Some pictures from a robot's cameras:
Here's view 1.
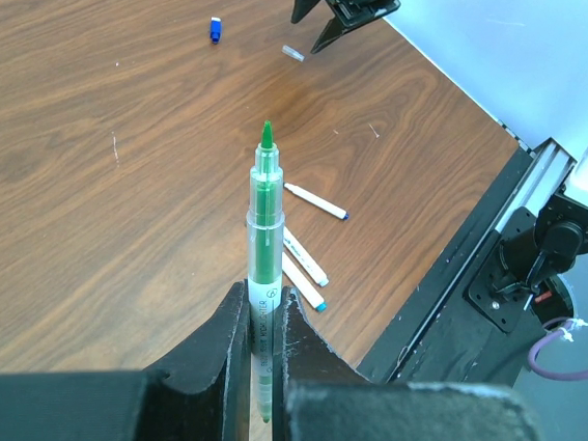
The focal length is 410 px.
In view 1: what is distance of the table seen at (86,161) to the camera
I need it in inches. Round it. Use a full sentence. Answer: Measured from the camera, the table seen at (86,161) is 16 inches away.
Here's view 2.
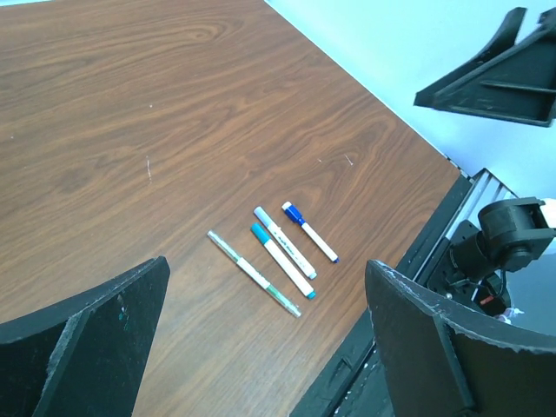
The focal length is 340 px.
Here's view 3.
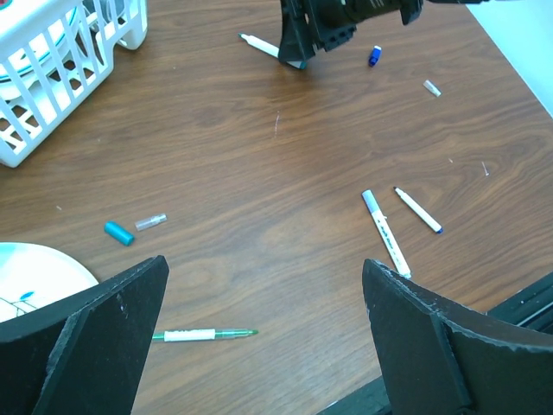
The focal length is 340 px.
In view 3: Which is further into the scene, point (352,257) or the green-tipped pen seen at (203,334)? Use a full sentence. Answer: Of point (352,257) and the green-tipped pen seen at (203,334), the one with the larger depth is point (352,257).
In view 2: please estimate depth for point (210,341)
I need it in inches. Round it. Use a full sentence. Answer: Along the camera's viewing axis, point (210,341) is 14 inches out.
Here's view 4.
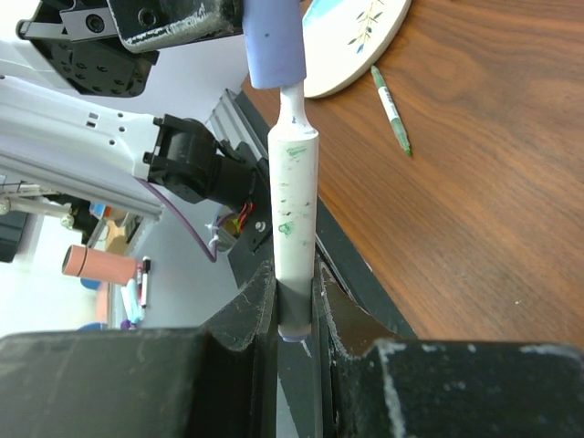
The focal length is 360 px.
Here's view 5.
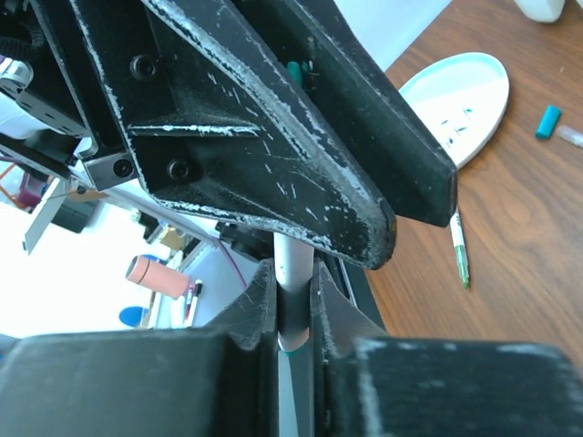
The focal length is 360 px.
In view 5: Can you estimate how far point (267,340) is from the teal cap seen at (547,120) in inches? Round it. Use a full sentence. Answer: Taking depth into account, the teal cap seen at (547,120) and point (267,340) are 15 inches apart.
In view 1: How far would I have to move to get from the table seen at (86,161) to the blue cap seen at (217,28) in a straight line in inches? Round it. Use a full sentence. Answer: The real-world distance between the table seen at (86,161) and the blue cap seen at (217,28) is approximately 10 inches.
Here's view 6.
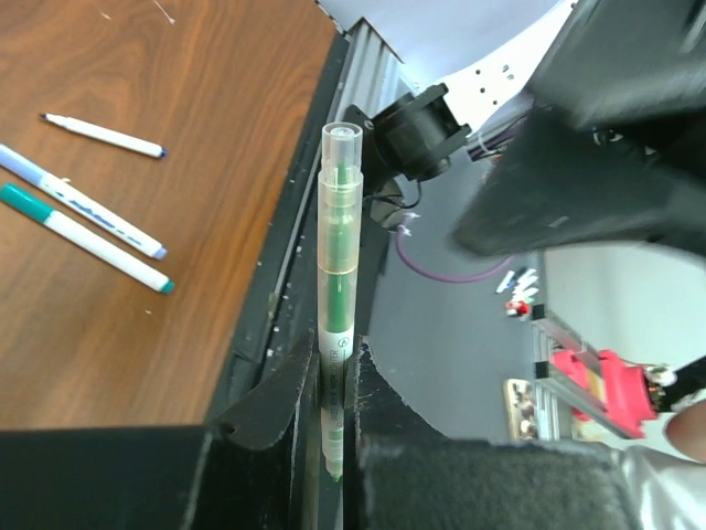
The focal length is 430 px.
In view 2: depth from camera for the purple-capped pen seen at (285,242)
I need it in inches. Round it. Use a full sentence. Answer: From the lens, the purple-capped pen seen at (285,242) is about 18 inches away.
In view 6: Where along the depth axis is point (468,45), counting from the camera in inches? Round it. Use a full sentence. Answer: The z-distance from the camera to point (468,45) is 27 inches.
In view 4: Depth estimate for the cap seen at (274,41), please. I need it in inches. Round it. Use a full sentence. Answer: Measured from the camera, the cap seen at (274,41) is 3 inches away.
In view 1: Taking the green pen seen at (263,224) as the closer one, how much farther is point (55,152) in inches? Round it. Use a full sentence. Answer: Measured from the camera, point (55,152) sits behind the green pen seen at (263,224) by 12 inches.
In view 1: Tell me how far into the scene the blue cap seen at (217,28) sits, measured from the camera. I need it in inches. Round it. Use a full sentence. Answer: The depth at the blue cap seen at (217,28) is 21 inches.
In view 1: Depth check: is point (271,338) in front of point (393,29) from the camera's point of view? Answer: yes
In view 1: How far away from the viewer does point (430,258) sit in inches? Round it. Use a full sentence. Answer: The camera is separated from point (430,258) by 20 inches.
